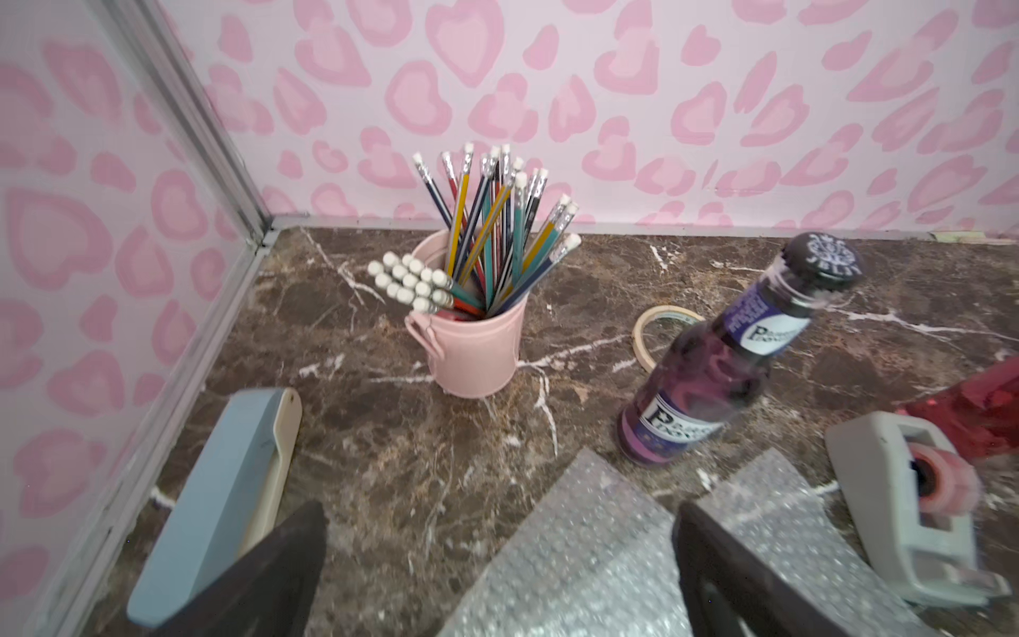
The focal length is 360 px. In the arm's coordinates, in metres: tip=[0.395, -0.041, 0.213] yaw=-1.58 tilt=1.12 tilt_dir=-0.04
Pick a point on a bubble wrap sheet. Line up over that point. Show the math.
Bubble wrap sheet: pixel (581, 574)
Where the gripper would land: (484, 577)
Error right in the picture ≈ 0.070 m
Error up in the picture ≈ 0.002 m
Picture right, in the arm's axes = (cos(yaw), sin(yaw)) = (cos(-1.58), sin(-1.58)) = (-0.009, -1.000)
Picture up, in the arm's axes = (-sin(yaw), cos(yaw)) = (1.000, -0.009)
Move = error right × picture right + error up × picture up = 0.070 × (-0.009, -1.000) + 0.002 × (1.000, -0.009) = (0.001, -0.070) m
New position = tip + move = (0.395, -0.041) + (0.001, -0.070) = (0.396, -0.111) m
Length of the move = √(0.001² + (-0.070)²) = 0.070 m
Lined up before the move (within 0.02 m)? 0.070 ≥ 0.02, so no
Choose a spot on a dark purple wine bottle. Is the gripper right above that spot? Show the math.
Dark purple wine bottle: pixel (709, 377)
Where the gripper would land: (484, 577)
Error right in the picture ≈ 0.118 m
Error up in the picture ≈ 0.076 m
Picture right, in the arm's axes = (cos(yaw), sin(yaw)) = (cos(-1.58), sin(-1.58)) = (-0.009, -1.000)
Picture up, in the arm's axes = (-sin(yaw), cos(yaw)) = (1.000, -0.009)
Move = error right × picture right + error up × picture up = 0.118 × (-0.009, -1.000) + 0.076 × (1.000, -0.009) = (0.075, -0.119) m
New position = tip + move = (0.395, -0.041) + (0.075, -0.119) = (0.470, -0.160) m
Length of the move = √(0.075² + (-0.119)²) = 0.141 m
Lined up (within 0.02 m)? 0.141 ≥ 0.02, so no
